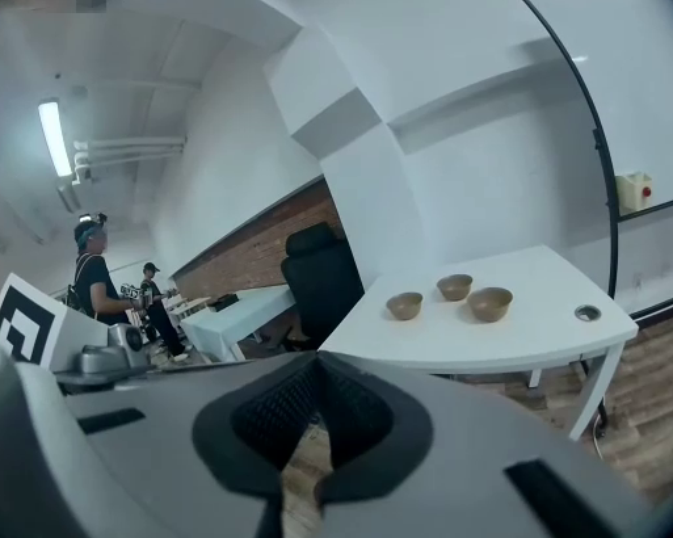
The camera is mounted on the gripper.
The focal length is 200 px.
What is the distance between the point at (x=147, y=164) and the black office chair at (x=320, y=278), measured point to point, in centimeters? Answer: 319.0 centimeters.
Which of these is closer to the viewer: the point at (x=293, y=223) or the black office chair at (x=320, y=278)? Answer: The black office chair at (x=320, y=278).
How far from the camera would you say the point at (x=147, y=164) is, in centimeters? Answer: 195.7 centimeters.
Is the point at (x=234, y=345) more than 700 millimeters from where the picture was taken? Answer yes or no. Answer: Yes.
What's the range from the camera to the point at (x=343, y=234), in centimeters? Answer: 129.3 centimeters.
